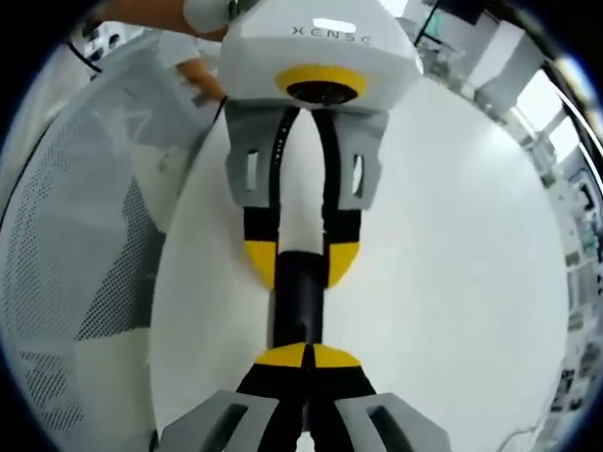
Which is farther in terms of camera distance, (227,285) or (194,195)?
(194,195)

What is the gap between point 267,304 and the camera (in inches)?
6.08

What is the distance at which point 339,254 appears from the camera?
13.6 centimetres

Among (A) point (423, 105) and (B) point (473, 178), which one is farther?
(A) point (423, 105)

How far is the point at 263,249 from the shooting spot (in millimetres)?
132

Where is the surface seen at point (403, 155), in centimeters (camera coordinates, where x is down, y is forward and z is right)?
(-9.8, 24.1, 13.7)

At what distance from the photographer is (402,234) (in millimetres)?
191

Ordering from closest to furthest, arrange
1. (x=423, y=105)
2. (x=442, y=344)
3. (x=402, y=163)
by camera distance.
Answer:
(x=442, y=344) → (x=402, y=163) → (x=423, y=105)

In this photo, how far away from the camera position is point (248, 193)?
118 millimetres

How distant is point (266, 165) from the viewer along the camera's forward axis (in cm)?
11.2

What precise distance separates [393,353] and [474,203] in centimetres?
25.0

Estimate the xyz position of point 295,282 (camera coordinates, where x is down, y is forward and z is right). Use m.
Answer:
(0.043, 0.149, -0.004)

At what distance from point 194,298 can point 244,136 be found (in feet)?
0.440

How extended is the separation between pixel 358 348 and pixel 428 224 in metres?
0.155

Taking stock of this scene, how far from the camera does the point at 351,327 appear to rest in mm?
152

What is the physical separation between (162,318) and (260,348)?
9.4cm

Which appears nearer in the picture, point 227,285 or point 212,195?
point 227,285

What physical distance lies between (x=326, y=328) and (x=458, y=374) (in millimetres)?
178

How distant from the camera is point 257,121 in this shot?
0.099m

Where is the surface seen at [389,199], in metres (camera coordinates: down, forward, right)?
(-0.031, 0.207, 0.095)

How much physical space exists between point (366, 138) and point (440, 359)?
0.711 ft

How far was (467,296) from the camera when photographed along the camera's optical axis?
16.9cm

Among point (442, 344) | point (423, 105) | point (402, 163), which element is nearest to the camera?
point (442, 344)
